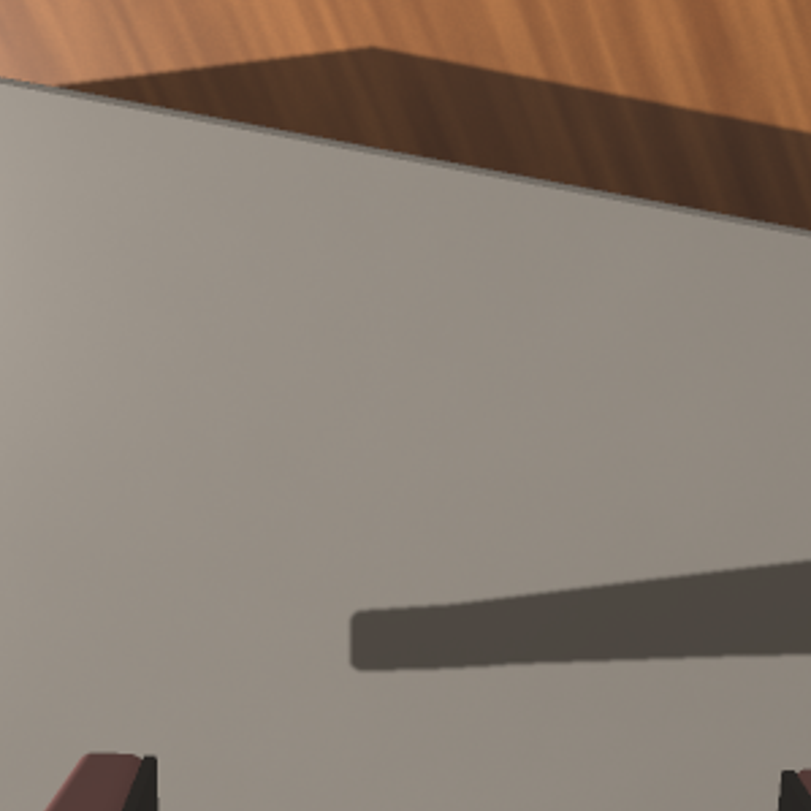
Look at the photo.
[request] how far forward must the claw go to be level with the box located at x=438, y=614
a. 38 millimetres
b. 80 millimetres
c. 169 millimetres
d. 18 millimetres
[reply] a
